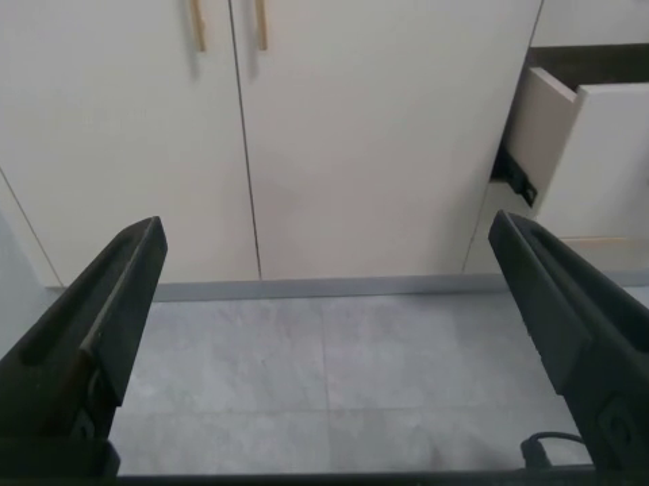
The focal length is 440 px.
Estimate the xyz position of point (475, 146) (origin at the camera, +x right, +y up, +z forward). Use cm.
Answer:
(24.2, 15.6, 73.0)

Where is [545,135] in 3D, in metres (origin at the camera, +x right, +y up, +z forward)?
(0.308, 0.150, 0.637)

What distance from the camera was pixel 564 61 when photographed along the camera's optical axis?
671 mm

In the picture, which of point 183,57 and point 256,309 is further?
point 256,309

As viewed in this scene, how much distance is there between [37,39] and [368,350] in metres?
0.761

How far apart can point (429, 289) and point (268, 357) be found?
0.398 m

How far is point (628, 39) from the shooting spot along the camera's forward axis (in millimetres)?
642

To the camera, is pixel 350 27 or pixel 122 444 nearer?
pixel 350 27

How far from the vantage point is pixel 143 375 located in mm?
836

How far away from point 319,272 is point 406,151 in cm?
30.1

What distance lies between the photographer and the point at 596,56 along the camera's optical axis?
674 millimetres

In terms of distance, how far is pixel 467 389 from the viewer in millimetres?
845

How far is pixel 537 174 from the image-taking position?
2.183 ft

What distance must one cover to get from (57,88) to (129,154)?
13.2 cm

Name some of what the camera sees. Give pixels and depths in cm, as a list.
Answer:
- plain cabinet doors (367, 135): 70.0 cm

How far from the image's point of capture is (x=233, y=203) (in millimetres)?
764

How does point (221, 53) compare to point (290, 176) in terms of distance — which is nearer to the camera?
point (221, 53)

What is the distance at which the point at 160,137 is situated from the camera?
667 millimetres
